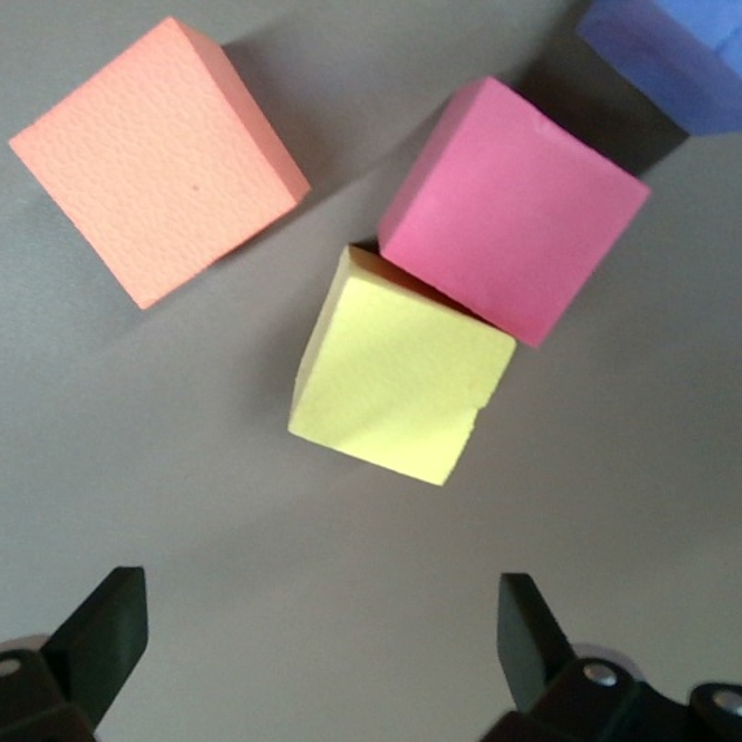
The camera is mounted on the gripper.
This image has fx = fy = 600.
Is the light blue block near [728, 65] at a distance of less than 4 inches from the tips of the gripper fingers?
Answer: No
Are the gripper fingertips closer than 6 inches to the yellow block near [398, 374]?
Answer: Yes
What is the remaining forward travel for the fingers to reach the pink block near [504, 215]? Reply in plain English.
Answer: 1.0 inches or so.
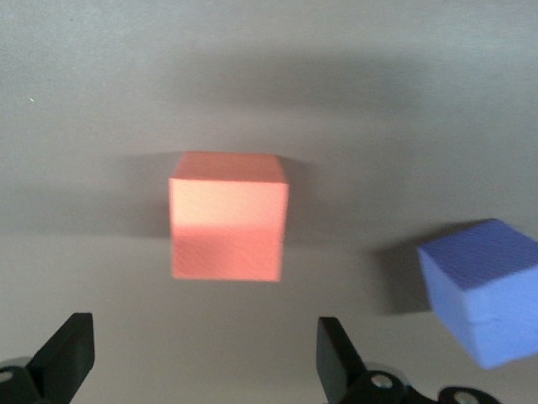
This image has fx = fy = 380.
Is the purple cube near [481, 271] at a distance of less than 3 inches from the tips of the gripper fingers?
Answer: No
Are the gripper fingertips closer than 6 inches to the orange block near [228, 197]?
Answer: Yes
